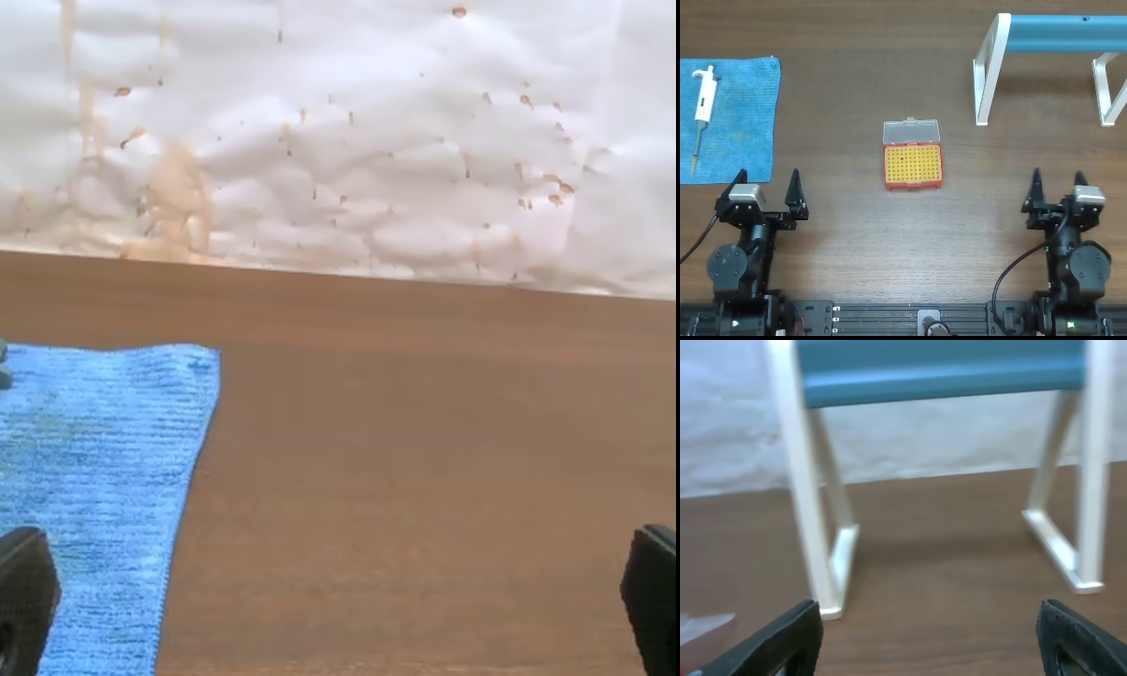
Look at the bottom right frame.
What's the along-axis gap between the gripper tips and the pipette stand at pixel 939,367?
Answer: About 233 millimeters, forward only.
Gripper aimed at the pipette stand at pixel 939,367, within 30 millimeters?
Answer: No
